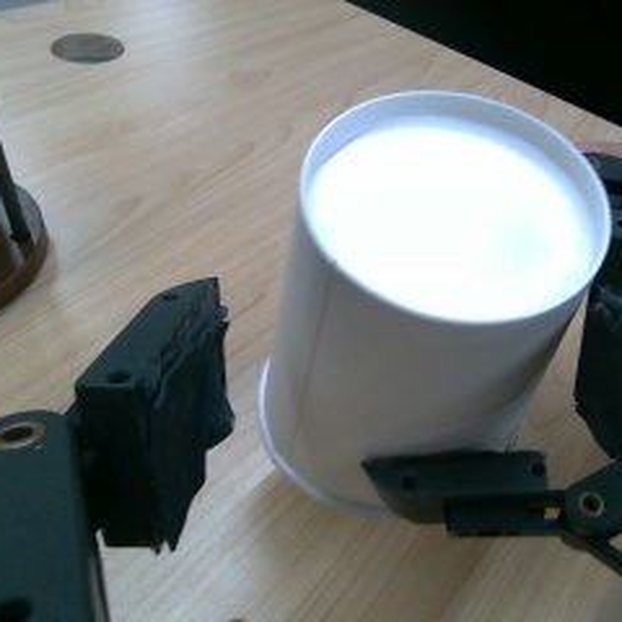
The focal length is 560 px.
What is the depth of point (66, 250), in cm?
26.4
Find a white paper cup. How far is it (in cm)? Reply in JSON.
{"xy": [452, 229], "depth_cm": 11.2}
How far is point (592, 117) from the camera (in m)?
0.451
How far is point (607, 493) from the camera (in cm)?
11.4
